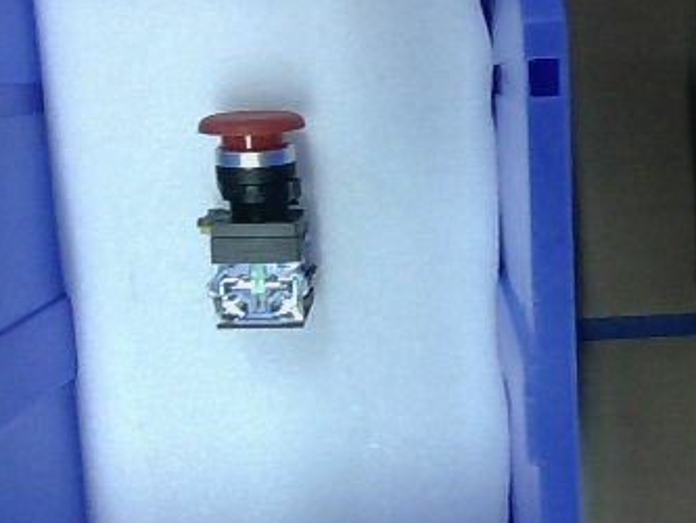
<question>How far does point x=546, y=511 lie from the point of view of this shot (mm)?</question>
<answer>I'd estimate 283 millimetres.</answer>
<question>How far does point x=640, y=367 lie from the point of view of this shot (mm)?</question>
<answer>I'd estimate 408 millimetres.</answer>
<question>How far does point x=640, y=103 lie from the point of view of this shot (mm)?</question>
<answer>I'd estimate 387 millimetres.</answer>
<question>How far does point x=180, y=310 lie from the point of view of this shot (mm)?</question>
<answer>I'd estimate 391 millimetres.</answer>
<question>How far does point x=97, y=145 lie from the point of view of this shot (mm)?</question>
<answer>I'd estimate 381 millimetres.</answer>
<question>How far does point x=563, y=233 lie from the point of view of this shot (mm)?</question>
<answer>I'd estimate 266 millimetres.</answer>
